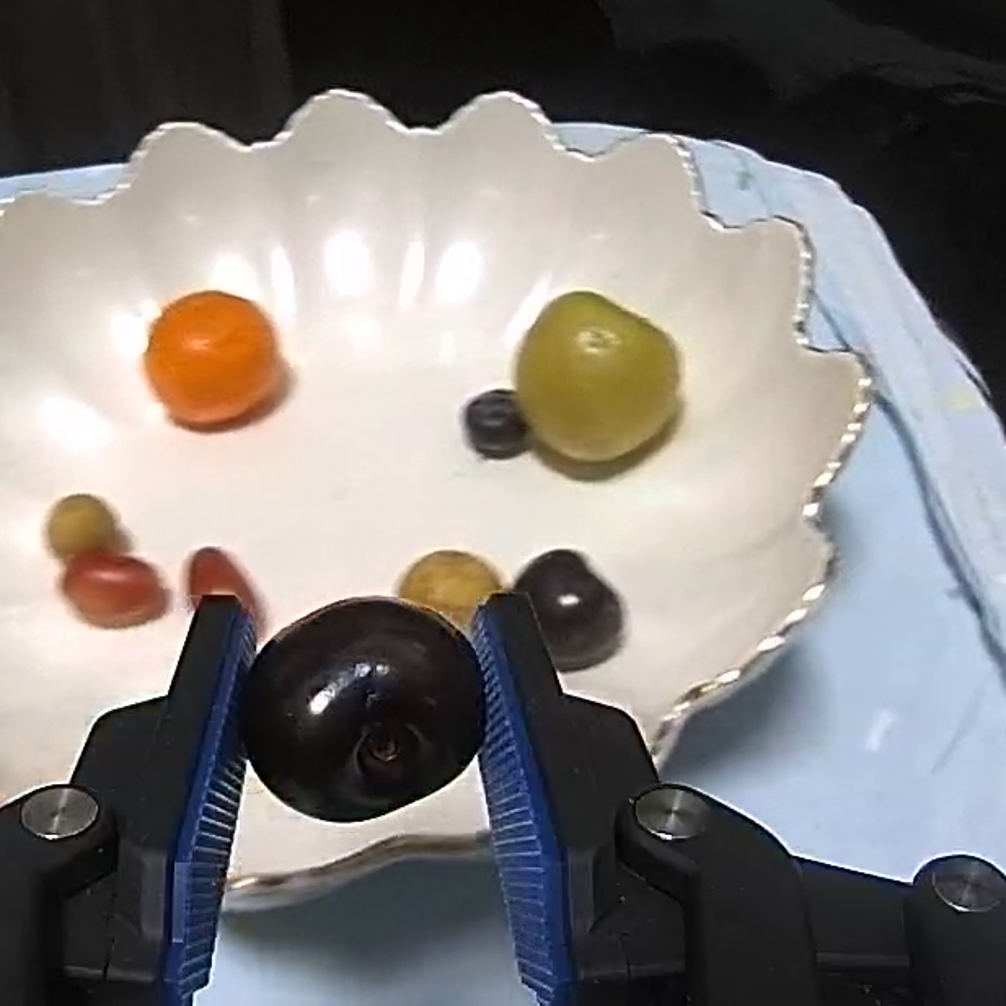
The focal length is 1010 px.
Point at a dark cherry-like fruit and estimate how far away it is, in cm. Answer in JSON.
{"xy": [494, 424], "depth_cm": 29.4}
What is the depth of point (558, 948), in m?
0.065
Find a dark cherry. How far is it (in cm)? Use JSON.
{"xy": [359, 711], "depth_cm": 9.9}
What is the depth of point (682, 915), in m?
0.067
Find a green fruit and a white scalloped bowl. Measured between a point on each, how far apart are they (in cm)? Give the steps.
Green fruit: at (594, 380), depth ≈ 26.7 cm
White scalloped bowl: at (405, 255), depth ≈ 35.6 cm
Gap in the image plane ≈ 6.3 cm
Depth gap = 35.6 − 26.7 = 8.9 cm
Total distance = √(gap in the image plane² + depth gap²) = √(6.3² + 8.9²) = 10.9 cm
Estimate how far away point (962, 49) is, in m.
0.366
